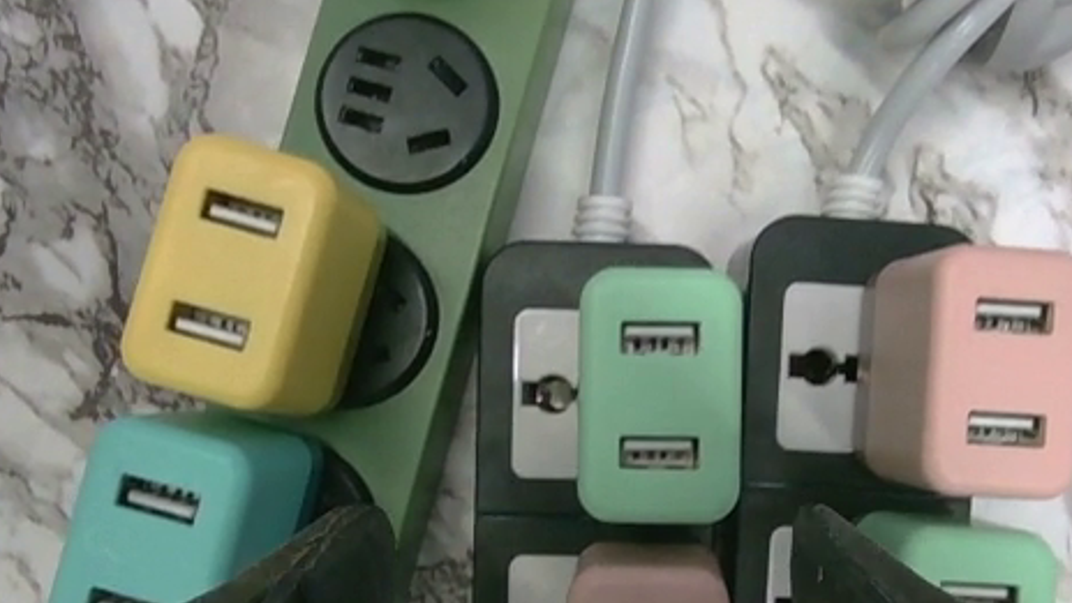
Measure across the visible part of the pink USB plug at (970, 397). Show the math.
Actual span ~ 4.0 cm
Endpoints: (964, 496), (981, 245)
Span in pixels = sqrt((981 - 964)**2 + (496 - 245)**2) = 252 px
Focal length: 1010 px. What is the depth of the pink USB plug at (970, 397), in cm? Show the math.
Depth = focal length * actual span / span in pixels = 1010 * 4.0 / 252 = 16.0 cm
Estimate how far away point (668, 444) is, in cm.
15.8
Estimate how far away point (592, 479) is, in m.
0.157
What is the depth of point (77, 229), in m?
0.229
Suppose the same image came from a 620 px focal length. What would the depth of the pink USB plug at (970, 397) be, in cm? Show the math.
Depth = focal length * actual span / span in pixels = 620 * 4.0 / 252 = 9.8 cm
